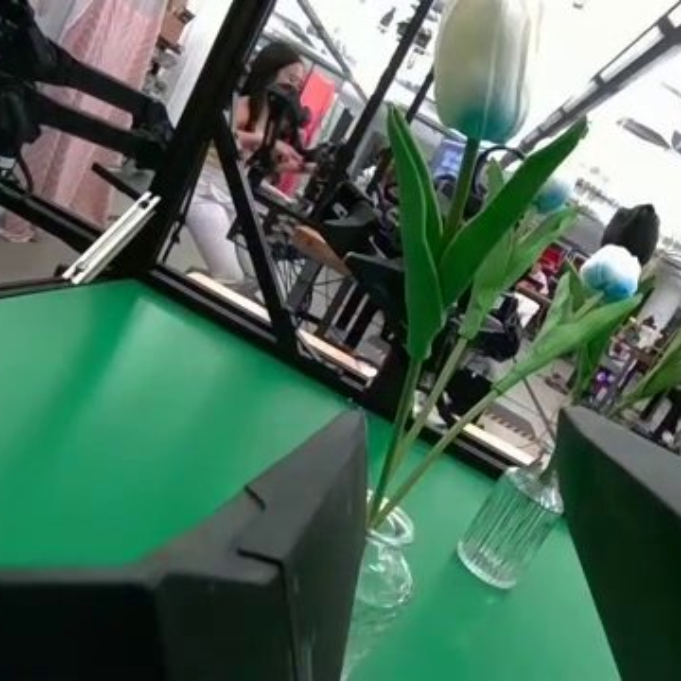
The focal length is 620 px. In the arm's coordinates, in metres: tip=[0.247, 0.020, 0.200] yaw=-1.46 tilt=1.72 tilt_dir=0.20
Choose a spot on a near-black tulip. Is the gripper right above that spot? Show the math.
Near-black tulip: pixel (632, 229)
Spot straight below the gripper: below the image
Gap right in the image ~ 0.123 m
Gap up in the image ~ 0.349 m
Image right, in the arm's axes = (cos(yaw), sin(yaw)) = (cos(-1.46), sin(-1.46)) = (0.111, -0.994)
Image up, in the arm's axes = (-sin(yaw), cos(yaw)) = (0.994, 0.111)
Move = gap right * image right + gap up * image up = 0.123 * (0.111, -0.994) + 0.349 * (0.994, 0.111) = (0.361, -0.084) m
Goal = tip + move = (0.247, 0.020) + (0.361, -0.084) = (0.608, -0.064) m
Length of the move = sqrt(0.361**2 + (-0.084)**2) = 0.371 m
Lined up (within 0.02 m)? 0.371 >= 0.02, so no
